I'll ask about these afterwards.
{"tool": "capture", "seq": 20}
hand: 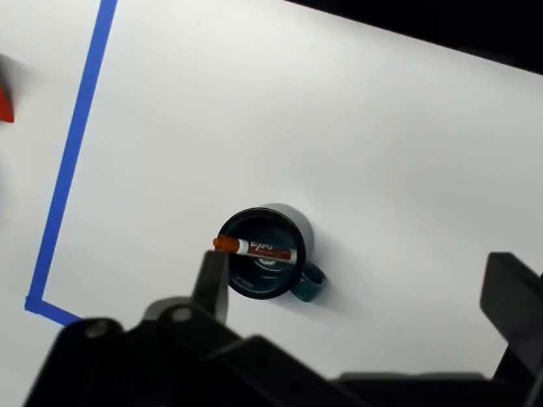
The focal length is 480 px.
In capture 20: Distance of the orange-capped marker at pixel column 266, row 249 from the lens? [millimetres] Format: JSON {"value_mm": 543}
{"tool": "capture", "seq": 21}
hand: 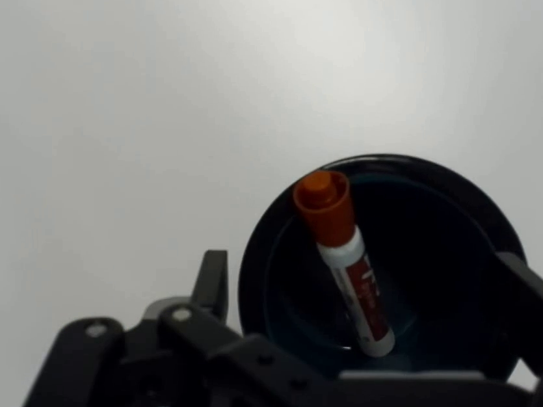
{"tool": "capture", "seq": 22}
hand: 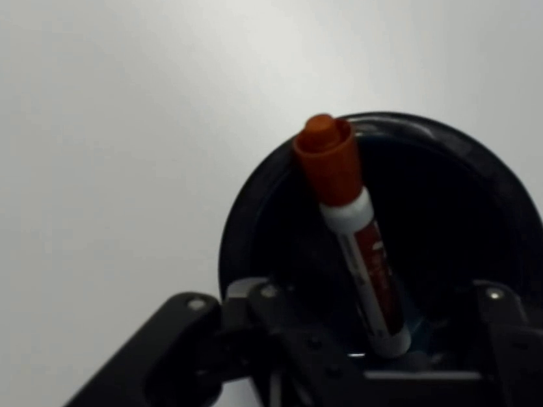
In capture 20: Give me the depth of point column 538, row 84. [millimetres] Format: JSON {"value_mm": 522}
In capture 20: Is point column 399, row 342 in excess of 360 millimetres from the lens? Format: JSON {"value": true}
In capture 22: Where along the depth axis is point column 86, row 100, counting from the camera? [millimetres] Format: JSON {"value_mm": 260}
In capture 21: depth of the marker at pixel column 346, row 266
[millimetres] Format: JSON {"value_mm": 176}
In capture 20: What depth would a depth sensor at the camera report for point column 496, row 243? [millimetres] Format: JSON {"value_mm": 551}
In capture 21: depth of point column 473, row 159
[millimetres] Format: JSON {"value_mm": 263}
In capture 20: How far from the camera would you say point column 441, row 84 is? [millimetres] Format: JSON {"value_mm": 544}
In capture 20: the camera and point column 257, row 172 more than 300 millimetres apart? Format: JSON {"value": true}
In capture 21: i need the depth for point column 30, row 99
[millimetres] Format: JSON {"value_mm": 270}
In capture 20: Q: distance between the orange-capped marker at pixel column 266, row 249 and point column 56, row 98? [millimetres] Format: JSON {"value_mm": 373}
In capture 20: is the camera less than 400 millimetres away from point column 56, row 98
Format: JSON {"value": false}
